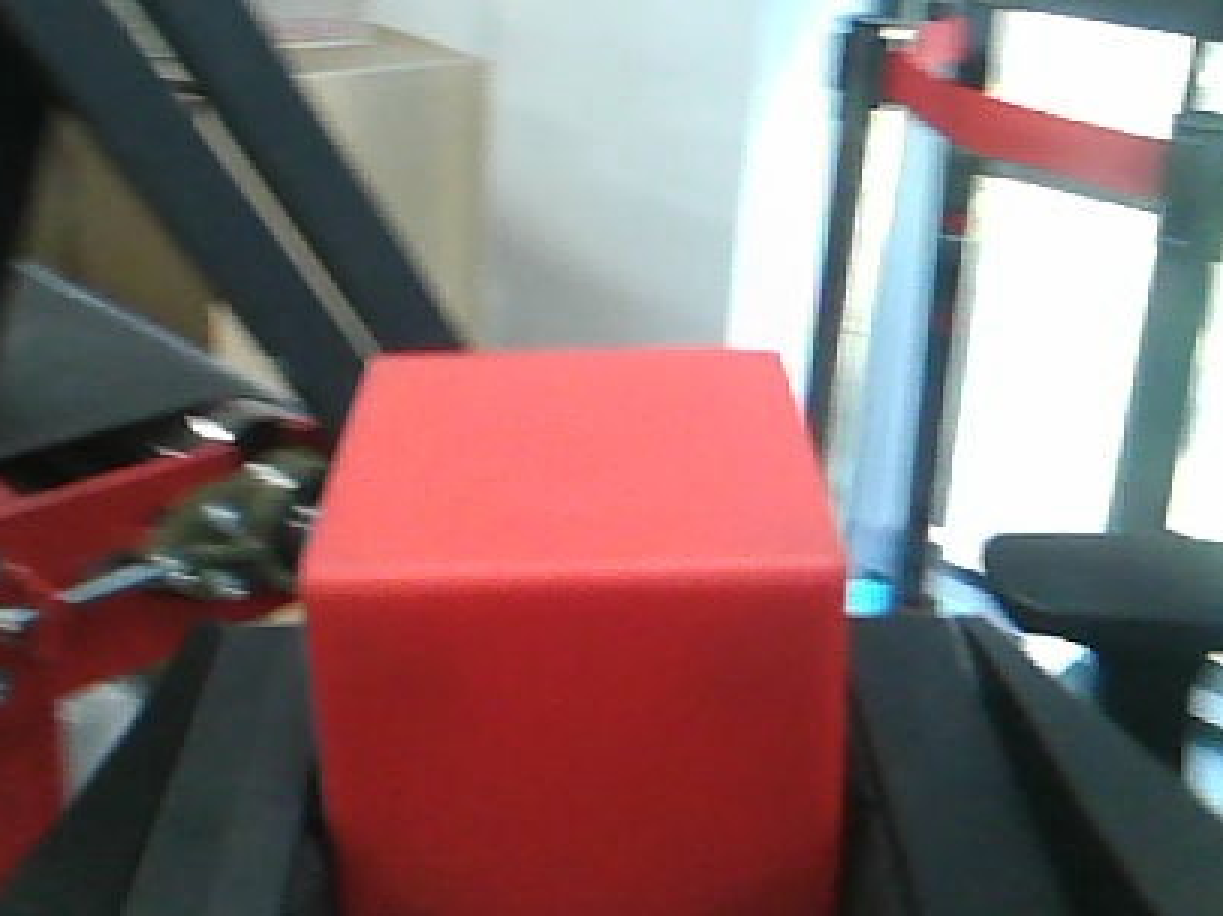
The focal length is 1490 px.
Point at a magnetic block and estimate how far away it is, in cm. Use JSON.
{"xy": [576, 667], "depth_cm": 9.1}
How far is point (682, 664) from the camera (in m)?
0.091
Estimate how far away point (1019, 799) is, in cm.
9.1
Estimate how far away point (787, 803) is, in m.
0.094
